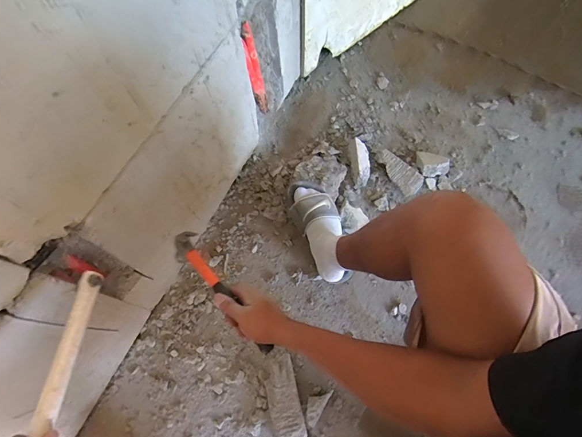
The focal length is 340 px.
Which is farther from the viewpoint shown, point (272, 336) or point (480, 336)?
point (272, 336)

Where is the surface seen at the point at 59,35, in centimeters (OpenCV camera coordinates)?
(-23.5, -18.7, 35.8)

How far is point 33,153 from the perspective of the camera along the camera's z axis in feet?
1.255

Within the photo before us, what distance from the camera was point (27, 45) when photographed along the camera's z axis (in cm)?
33.5

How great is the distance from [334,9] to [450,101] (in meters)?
0.428

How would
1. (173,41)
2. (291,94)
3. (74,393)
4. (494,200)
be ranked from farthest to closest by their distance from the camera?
(291,94)
(494,200)
(74,393)
(173,41)

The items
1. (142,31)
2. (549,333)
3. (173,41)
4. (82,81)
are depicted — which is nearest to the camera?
(549,333)

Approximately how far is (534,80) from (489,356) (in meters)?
1.007

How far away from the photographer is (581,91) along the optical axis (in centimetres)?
103.1

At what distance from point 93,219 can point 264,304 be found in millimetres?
276

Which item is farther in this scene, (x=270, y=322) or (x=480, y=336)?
(x=270, y=322)

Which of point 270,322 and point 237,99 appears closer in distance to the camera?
point 270,322

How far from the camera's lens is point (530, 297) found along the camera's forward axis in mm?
343

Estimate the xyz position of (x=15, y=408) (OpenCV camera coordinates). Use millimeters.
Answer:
(-398, 275, 512)

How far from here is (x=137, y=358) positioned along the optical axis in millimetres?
752

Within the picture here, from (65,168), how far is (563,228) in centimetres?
104.4

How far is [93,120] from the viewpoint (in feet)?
1.432

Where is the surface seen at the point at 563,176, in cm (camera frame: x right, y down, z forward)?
(73.2, -11.1, 87.3)

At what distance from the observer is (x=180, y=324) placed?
0.774 metres

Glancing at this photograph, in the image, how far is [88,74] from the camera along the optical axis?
404mm

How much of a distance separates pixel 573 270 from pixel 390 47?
0.816 metres

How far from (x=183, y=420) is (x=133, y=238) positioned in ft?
1.287

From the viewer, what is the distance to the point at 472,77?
1028 mm
